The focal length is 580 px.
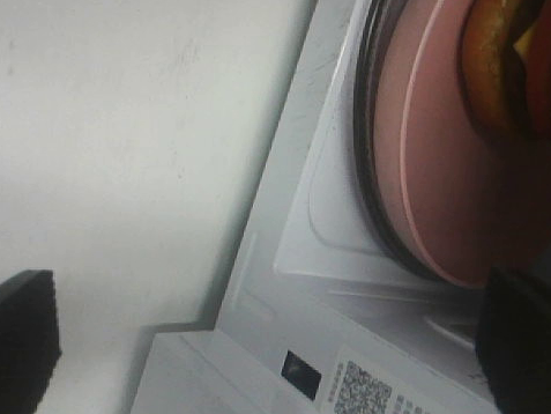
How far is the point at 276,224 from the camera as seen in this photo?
251mm

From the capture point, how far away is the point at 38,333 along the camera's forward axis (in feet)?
0.366

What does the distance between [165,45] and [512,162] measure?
21.6 cm

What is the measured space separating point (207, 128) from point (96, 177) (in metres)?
0.061

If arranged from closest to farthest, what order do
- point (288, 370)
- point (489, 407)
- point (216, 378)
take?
point (489, 407) < point (288, 370) < point (216, 378)

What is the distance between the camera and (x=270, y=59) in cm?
30.0

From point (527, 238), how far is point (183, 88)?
0.230 m

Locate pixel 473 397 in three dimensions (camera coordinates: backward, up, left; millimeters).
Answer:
(-170, -53, -56)

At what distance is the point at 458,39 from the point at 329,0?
0.243 feet

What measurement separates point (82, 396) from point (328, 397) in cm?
13.9

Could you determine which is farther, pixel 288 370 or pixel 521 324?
pixel 288 370

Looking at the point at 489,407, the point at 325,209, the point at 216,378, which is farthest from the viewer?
the point at 325,209

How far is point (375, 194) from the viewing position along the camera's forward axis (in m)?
0.285

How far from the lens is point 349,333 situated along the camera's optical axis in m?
0.205

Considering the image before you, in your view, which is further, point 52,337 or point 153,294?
point 153,294

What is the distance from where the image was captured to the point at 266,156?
12.36 inches

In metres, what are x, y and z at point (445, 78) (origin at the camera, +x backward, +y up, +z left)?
(-0.302, 0.068, -0.090)

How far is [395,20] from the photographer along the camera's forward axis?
0.269 m

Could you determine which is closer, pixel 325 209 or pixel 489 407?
pixel 489 407

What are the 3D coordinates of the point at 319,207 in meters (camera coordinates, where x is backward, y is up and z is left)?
(-0.276, 0.000, -0.021)

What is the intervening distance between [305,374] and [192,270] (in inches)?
4.26

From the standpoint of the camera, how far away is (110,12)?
243mm

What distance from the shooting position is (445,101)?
1.007 feet
